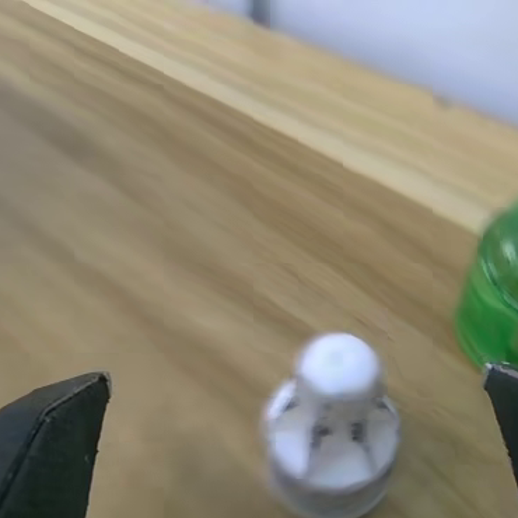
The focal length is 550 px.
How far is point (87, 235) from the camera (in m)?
0.17
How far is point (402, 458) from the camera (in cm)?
12.1
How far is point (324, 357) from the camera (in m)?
0.10
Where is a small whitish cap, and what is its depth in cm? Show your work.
Pixel: (339, 366)
Endpoints: (297, 367), (380, 367)
Size in the image = 380 - 297 = 83 px
Physical size: about 1.5 cm
Distance from the camera = focal length * physical size / size in the image = 550 * 1.5 / 83 = 9.9 cm
